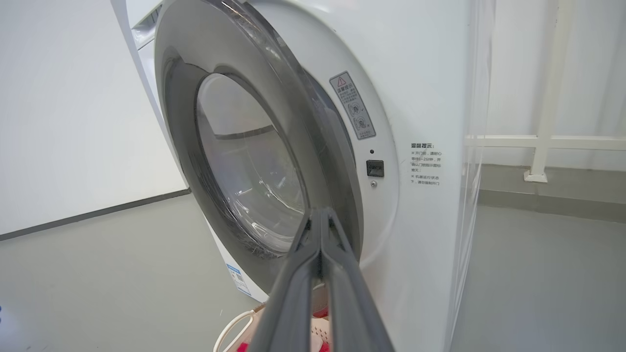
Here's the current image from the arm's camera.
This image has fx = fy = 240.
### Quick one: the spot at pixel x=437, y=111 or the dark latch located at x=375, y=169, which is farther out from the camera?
The dark latch located at x=375, y=169

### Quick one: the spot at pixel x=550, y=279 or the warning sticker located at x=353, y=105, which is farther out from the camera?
The spot at pixel x=550, y=279

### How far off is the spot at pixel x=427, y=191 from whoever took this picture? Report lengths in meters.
0.270 meters

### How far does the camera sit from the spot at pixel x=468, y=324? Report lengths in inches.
23.1 inches

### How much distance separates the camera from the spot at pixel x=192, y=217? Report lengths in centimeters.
151.4 centimeters

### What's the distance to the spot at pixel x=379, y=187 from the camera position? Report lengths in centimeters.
32.4 centimeters

